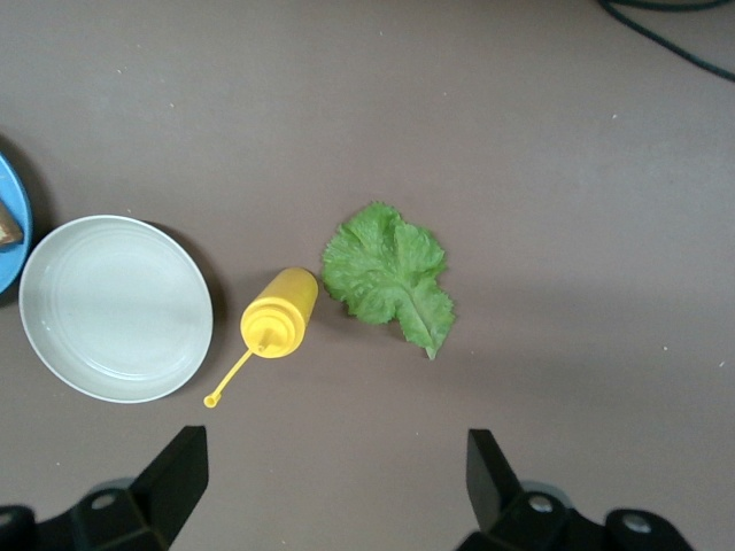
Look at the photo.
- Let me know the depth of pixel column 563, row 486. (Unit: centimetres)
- About 51.0 centimetres
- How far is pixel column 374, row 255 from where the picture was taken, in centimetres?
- About 44.5 centimetres
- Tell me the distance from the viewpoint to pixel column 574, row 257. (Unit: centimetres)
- About 45.7 centimetres
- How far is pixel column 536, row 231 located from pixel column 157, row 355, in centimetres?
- About 42.0 centimetres
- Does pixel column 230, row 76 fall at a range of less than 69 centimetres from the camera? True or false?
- True
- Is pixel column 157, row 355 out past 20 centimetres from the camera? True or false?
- True
